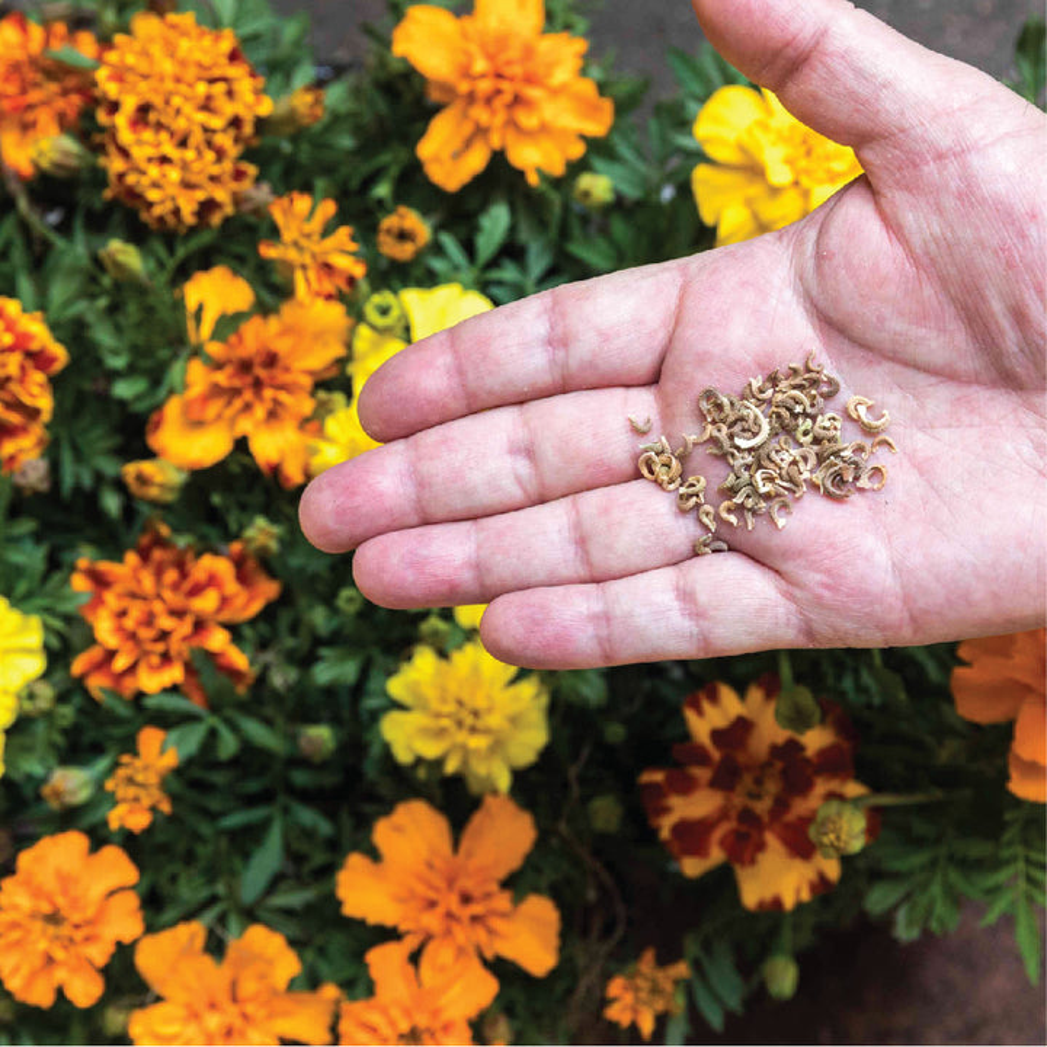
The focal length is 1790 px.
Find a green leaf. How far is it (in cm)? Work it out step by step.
Pixel: (262, 865)
Edge pixels: (245, 903), (281, 823)
Span in the image = √((281 − 245)² + (903 − 823)²) = 88 px
Physical span ≈ 2.2 cm
Distance from the camera = focal length × physical span / span in the image = 1790 × 2.2 / 88 = 44.8 cm
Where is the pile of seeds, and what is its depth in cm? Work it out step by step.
Pixel: (769, 450)
Edge pixels: (647, 479), (889, 418)
Span in the image = √((889 − 647)² + (479 − 418)²) = 250 px
Physical span ≈ 5.7 cm
Distance from the camera = focal length × physical span / span in the image = 1790 × 5.7 / 250 = 40.8 cm
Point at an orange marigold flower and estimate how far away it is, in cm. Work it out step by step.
Pixel: (751, 794)
Edge pixels: (721, 684), (783, 908)
Span in the image = √((783 − 721)² + (908 − 684)²) = 232 px
Physical span ≈ 5.6 cm
Distance from the camera = focal length × physical span / span in the image = 1790 × 5.6 / 232 = 43.2 cm
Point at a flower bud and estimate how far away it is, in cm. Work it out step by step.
Pixel: (153, 480)
Edge pixels: (121, 473), (183, 484)
Span in the image = √((183 − 121)² + (484 − 473)²) = 63 px
Physical span ≈ 1.5 cm
Distance from the camera = focal length × physical span / span in the image = 1790 × 1.5 / 63 = 42.6 cm
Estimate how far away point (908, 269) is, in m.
0.395
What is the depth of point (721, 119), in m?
0.431
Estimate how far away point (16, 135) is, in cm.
45.5
